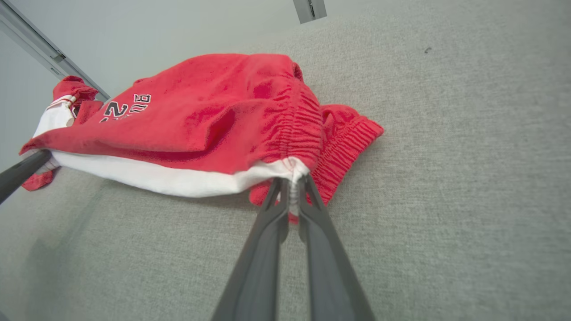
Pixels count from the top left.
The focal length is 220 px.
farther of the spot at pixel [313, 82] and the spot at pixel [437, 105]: the spot at pixel [313, 82]
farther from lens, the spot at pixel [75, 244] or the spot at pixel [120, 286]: the spot at pixel [75, 244]
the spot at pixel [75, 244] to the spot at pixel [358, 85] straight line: 317 mm
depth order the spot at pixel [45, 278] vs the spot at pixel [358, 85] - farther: the spot at pixel [45, 278]
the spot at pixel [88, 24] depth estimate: 753 mm
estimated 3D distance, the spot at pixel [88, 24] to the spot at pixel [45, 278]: 931 mm
